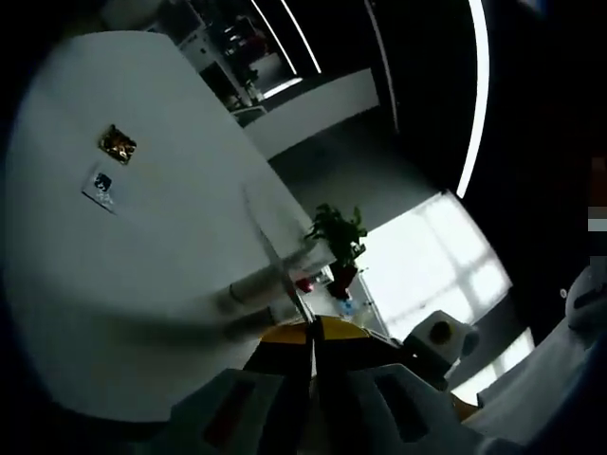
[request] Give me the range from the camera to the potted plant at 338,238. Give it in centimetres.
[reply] around 104.7 cm
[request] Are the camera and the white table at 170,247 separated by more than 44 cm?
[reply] no
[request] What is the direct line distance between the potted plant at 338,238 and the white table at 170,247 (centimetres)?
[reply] around 88.8 cm
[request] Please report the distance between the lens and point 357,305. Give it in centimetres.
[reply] around 113.5 cm
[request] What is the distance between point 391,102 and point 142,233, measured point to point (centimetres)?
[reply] around 341.8 cm
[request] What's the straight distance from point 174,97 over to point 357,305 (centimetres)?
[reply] around 132.4 cm
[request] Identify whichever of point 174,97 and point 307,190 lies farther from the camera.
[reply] point 307,190
